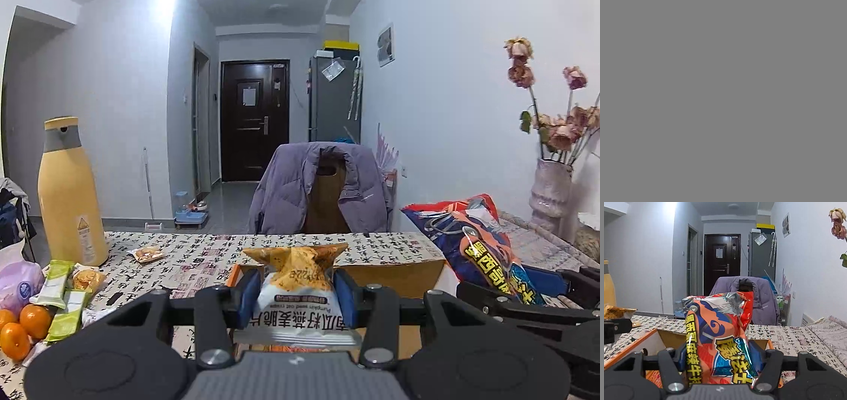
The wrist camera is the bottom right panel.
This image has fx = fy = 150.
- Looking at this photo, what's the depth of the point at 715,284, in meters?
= 1.256
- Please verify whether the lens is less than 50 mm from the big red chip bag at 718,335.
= nope
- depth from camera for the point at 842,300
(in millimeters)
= 769
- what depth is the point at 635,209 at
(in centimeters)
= 242.7
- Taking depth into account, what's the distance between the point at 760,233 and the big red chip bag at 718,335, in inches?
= 122.3
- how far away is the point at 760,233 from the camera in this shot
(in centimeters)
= 280.2
